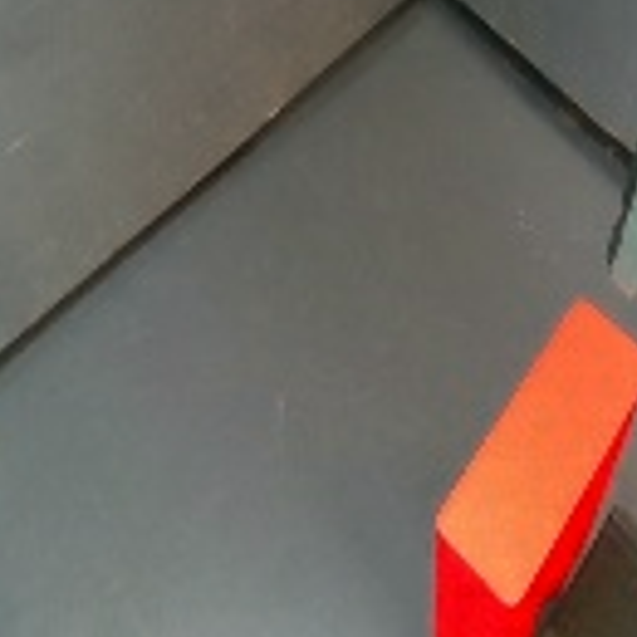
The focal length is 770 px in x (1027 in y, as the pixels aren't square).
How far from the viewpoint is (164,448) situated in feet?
1.031

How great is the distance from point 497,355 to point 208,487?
121 millimetres

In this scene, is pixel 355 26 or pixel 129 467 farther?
pixel 355 26

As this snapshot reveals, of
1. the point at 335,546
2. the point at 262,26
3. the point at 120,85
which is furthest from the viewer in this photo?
the point at 262,26

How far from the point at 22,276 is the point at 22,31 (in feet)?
0.247

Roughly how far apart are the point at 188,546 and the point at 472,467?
0.463 ft

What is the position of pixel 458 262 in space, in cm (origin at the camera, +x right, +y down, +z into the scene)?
(6.1, -1.9, 33.2)

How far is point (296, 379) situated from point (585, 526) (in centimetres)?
12.7

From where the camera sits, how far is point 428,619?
0.907 feet

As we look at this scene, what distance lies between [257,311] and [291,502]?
66 millimetres

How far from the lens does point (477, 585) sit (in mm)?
186

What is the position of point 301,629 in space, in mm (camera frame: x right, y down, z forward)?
(-5, 81, 281)

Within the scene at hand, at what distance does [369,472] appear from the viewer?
300mm

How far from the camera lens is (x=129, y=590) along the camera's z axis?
0.294 metres

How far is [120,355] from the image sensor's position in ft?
1.091

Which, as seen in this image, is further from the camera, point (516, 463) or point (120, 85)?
point (120, 85)

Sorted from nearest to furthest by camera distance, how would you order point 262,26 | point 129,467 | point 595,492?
1. point 595,492
2. point 129,467
3. point 262,26

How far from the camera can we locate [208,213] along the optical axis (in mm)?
357

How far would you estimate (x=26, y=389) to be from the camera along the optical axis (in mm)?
331

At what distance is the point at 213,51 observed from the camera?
0.352 metres

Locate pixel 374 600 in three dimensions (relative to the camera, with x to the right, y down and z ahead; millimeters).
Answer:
(21, 75, 282)

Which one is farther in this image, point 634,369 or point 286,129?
point 286,129

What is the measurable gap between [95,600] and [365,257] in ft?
0.475
